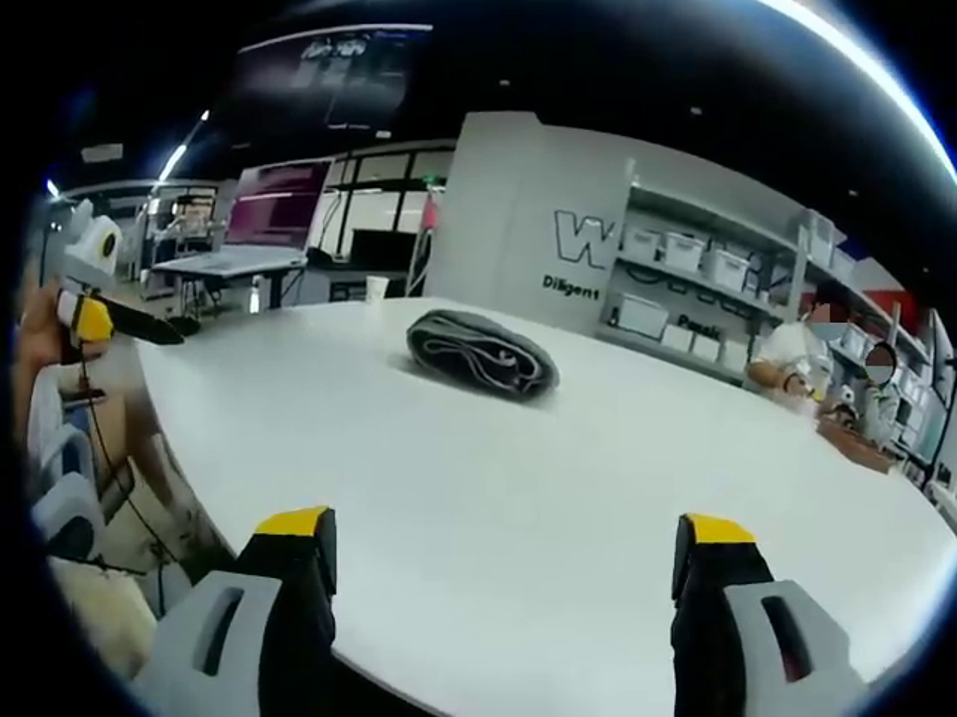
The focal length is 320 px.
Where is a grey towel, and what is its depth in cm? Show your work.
Location: (467, 347)
Endpoints: (415, 324), (554, 386)
Apparent span = √((554 - 415)² + (386 - 324)²) = 152 px
Actual span ≈ 21.8 cm
Distance = focal length × actual span / apparent span = 320 × 21.8 / 152 = 45.9 cm
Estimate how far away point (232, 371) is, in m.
0.311
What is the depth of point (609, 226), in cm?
248.9
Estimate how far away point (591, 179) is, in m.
2.426
